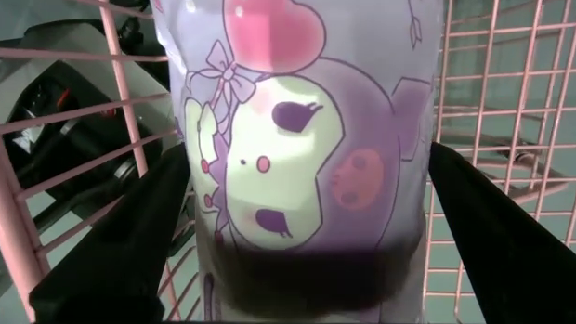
point <52, 73> camera range (millimeters) ... 623
point <25, 75> z distance from camera (millimeters) ... 620
line length point <52, 73> to point <25, 274> (millimeters) ... 693
point <6, 77> observed depth (millimeters) ... 621
depth excess of point <75, 103> over point <25, 274> (millimeters) ... 545
